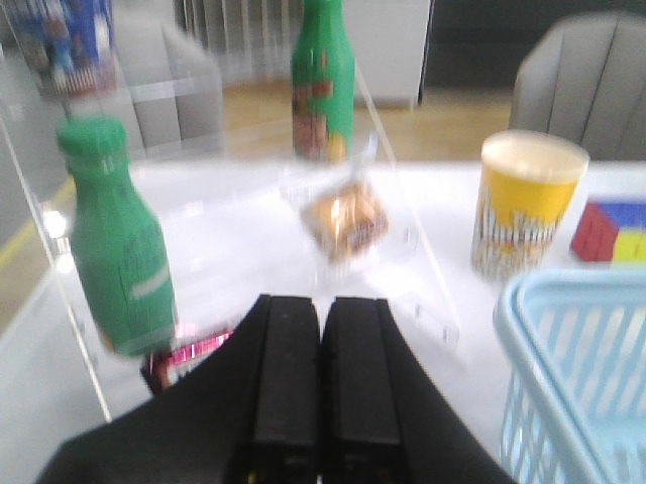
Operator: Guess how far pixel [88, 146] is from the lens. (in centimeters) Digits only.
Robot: 32
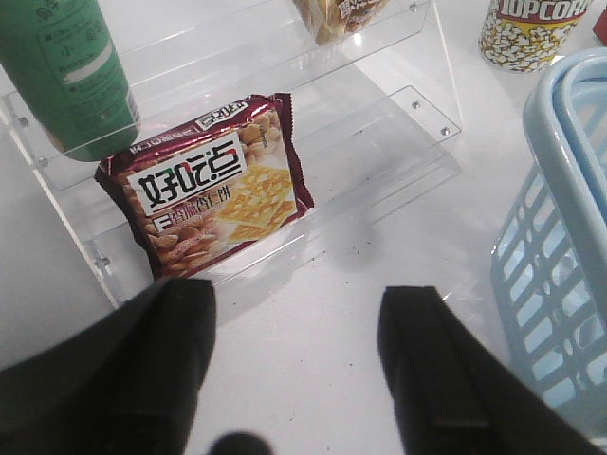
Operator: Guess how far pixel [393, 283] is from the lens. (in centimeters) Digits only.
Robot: 40
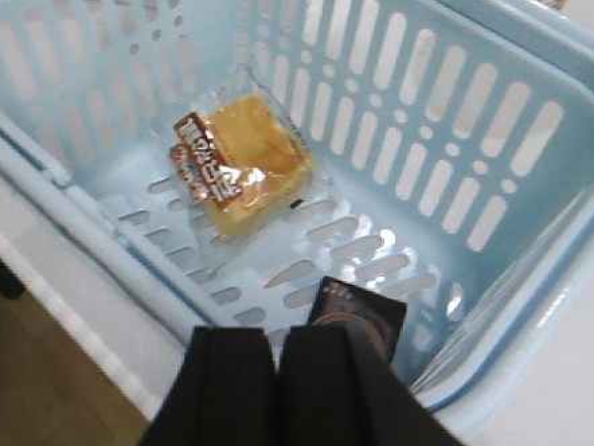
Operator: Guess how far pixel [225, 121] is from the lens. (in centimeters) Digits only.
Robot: 43
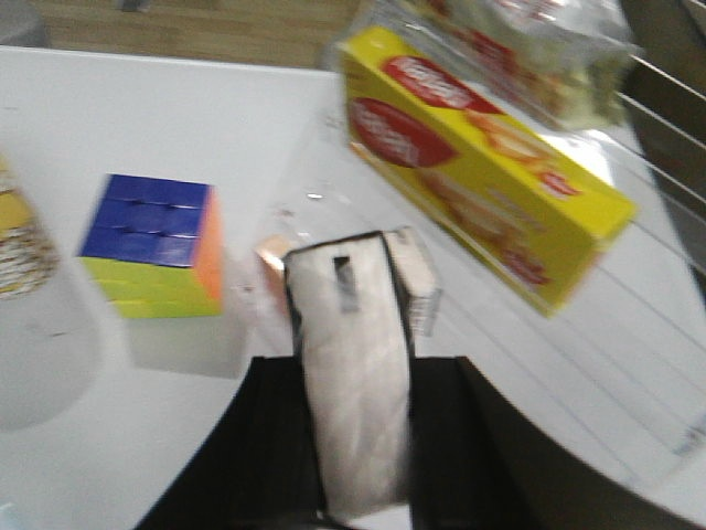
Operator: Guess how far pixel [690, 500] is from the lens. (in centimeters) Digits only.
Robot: 43
